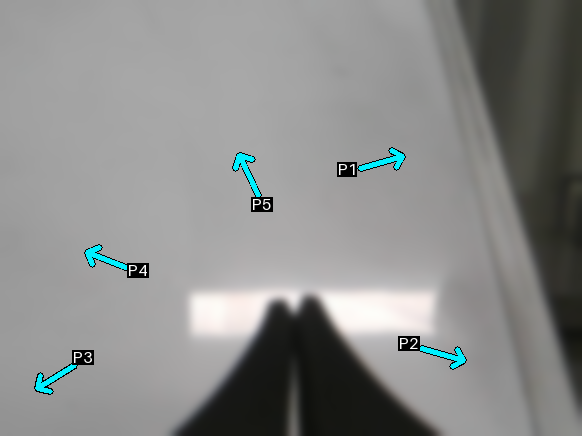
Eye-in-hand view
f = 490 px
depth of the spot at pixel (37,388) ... 218mm.
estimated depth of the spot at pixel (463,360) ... 224mm.
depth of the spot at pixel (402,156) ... 287mm.
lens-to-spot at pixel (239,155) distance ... 289mm.
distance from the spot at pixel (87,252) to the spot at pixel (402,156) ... 179mm.
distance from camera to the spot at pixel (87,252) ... 253mm.
